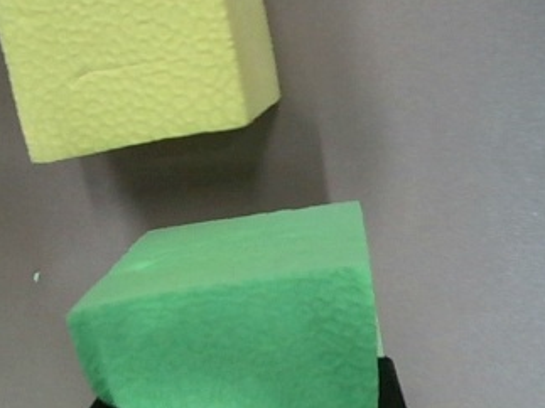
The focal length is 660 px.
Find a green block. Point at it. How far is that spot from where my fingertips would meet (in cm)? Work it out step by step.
Where the fingertips would meet: at (256, 385), depth ≈ 16.4 cm
Green block: at (230, 334), depth ≈ 13.1 cm
Forward = object depth − fingertip depth = 13.1 − 16.4 = -3.3 cm
Right of the fingertips ≈ -0.3 cm
Down from the fingertips ≈ -2.2 cm
Straight-line distance = √(forward² + right² + down²) = √((-3.3)² + (-0.3)² + (-2.2)²) = 4.0 cm
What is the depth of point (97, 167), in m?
0.237
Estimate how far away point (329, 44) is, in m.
0.218
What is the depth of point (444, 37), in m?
0.213
